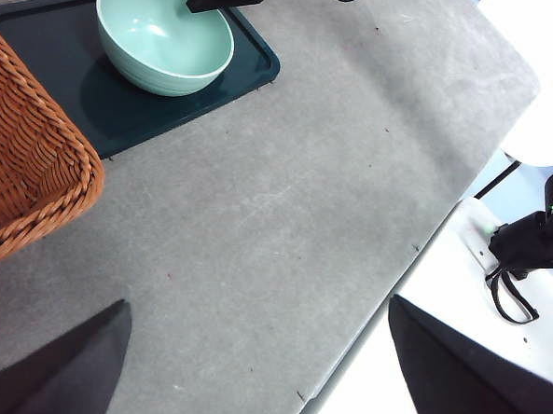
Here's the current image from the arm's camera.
- fingertip advance needed to reach the brown woven wicker basket located at (29, 173): 18.9 cm
- required gripper move to reach the bowl located at (168, 48): left 9.5 cm; up 7.1 cm; forward 35.4 cm
- the brown woven wicker basket located at (29, 173) sideways correction: left 16.7 cm
